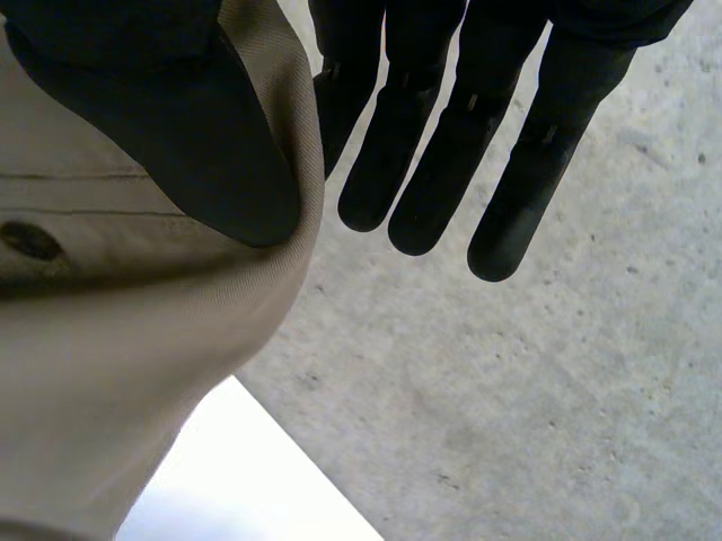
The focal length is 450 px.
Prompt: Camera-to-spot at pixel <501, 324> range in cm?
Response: Around 54.5 cm

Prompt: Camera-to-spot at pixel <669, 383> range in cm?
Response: Around 50.3 cm

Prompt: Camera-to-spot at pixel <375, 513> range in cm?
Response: Around 55.5 cm

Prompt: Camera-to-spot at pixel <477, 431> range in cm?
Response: Around 54.0 cm

